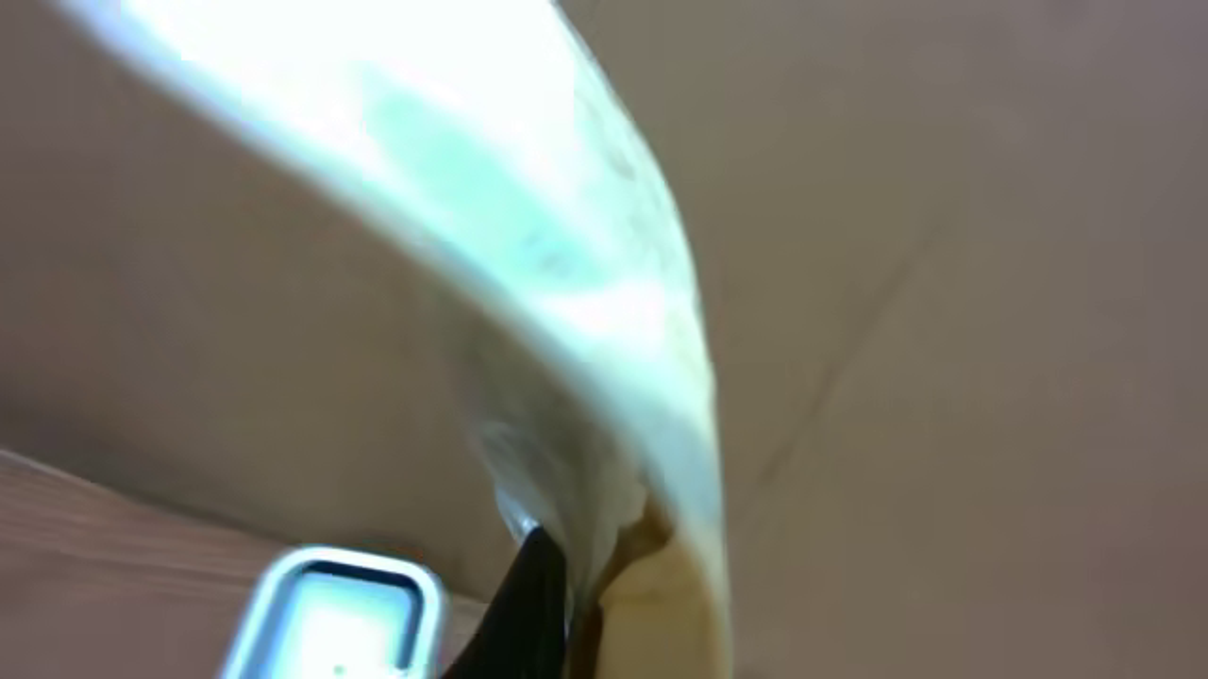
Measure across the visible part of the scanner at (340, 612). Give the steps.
True span: about 9.5 cm
Edge pixels: (244, 612), (444, 612)
Span in the image = 444 - 244 = 200 px
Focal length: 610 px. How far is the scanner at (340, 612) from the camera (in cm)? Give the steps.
Depth = focal length * true span / span in the image = 610 * 9.5 / 200 = 29.0 cm
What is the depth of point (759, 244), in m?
0.27
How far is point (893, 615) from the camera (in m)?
0.40
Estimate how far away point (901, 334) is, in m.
0.29
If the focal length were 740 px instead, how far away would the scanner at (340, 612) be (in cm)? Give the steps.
Depth = focal length * true span / span in the image = 740 * 9.5 / 200 = 35.1 cm
